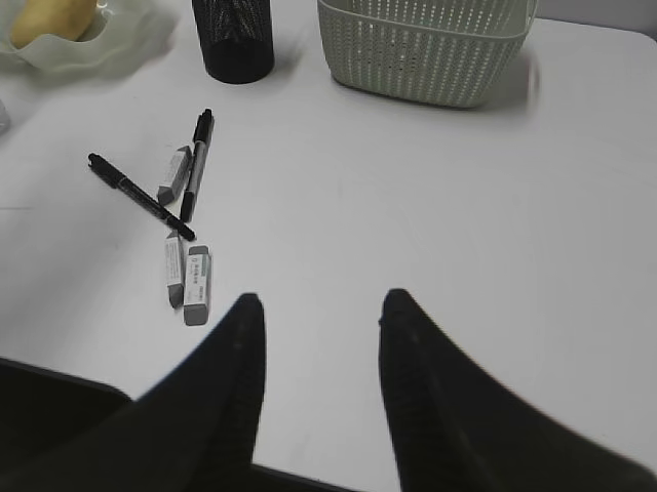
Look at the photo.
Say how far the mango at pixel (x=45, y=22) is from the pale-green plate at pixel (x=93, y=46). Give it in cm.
5.0 cm.
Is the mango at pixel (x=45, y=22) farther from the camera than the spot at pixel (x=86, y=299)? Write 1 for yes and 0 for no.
1
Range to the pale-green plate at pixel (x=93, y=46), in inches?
20.2 in.
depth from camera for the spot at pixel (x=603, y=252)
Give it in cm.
39.3 cm.
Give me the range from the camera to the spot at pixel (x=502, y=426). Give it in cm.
6.8 cm.
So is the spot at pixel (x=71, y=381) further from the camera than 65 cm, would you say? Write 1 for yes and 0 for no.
0
